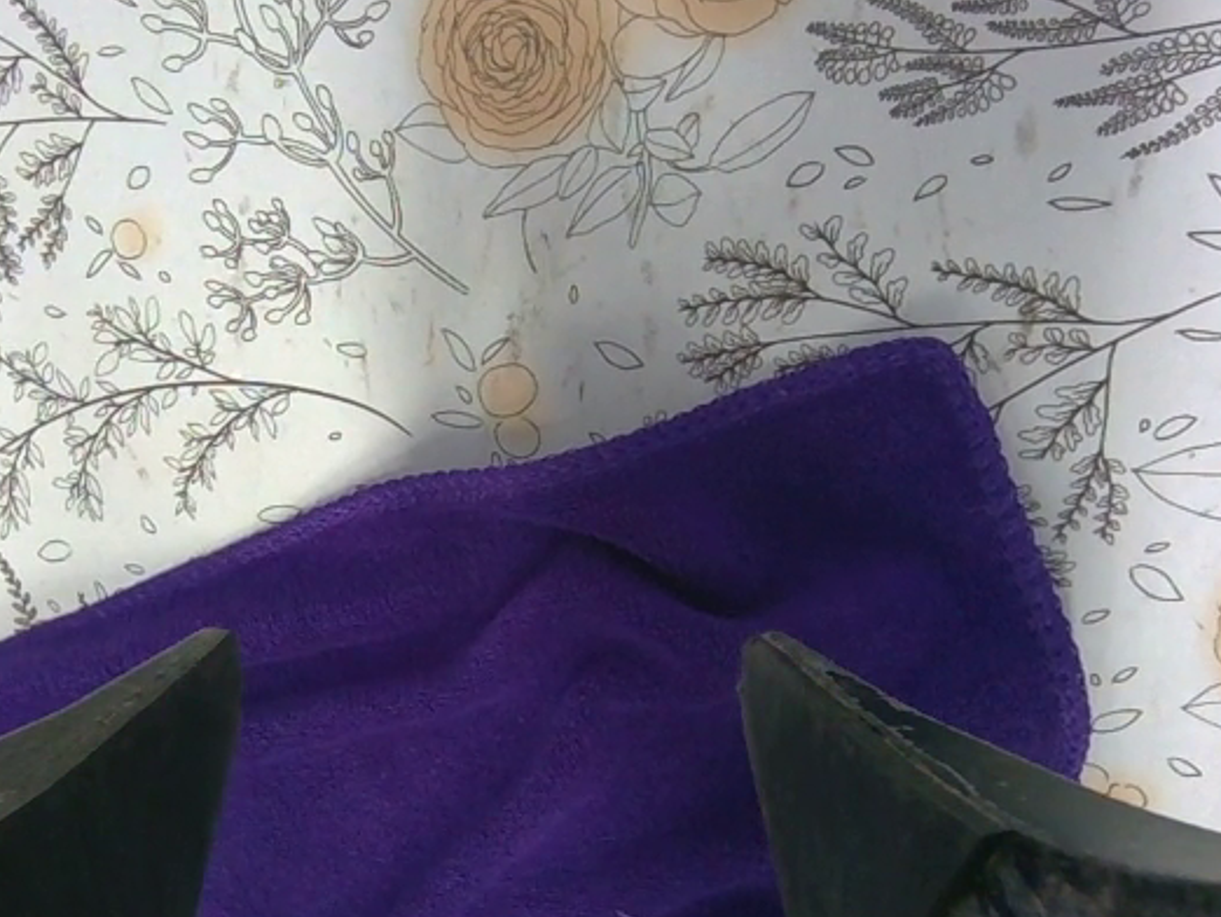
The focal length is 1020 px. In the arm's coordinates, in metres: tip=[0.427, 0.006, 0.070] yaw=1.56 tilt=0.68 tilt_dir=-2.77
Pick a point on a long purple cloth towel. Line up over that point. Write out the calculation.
Long purple cloth towel: pixel (494, 904)
Where the gripper would land: (582, 535)
Error right in the image ≈ -0.018 m
Error up in the image ≈ -0.088 m
Image right, in the arm's axes = (cos(yaw), sin(yaw)) = (cos(1.56), sin(1.56)) = (0.011, 1.000)
Image up, in the arm's axes = (-sin(yaw), cos(yaw)) = (-1.000, 0.011)
Move = error right × image right + error up × image up = -0.018 × (0.011, 1.000) + (-0.088) × (-1.000, 0.011) = (0.088, -0.019) m
New position = tip + move = (0.427, 0.006) + (0.088, -0.019) = (0.515, -0.013) m
Length of the move = √(0.088² + (-0.019)²) = 0.090 m
Lined up already (within 0.02 m)? 0.090 ≥ 0.02, so no
